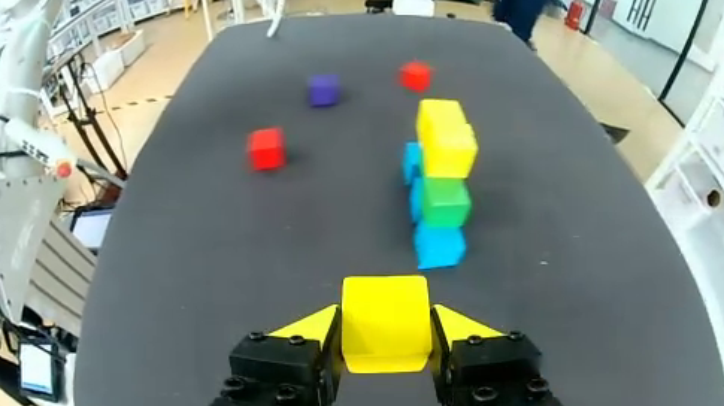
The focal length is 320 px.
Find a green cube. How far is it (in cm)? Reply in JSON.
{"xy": [445, 205], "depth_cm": 22.1}
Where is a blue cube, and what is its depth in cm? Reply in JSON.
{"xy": [439, 247], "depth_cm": 23.5}
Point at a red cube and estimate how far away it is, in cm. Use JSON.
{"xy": [266, 142], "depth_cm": 28.8}
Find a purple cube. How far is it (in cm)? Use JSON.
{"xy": [323, 87], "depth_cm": 36.2}
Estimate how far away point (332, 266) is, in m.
0.245
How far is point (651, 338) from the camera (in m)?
0.211
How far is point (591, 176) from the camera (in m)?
0.347
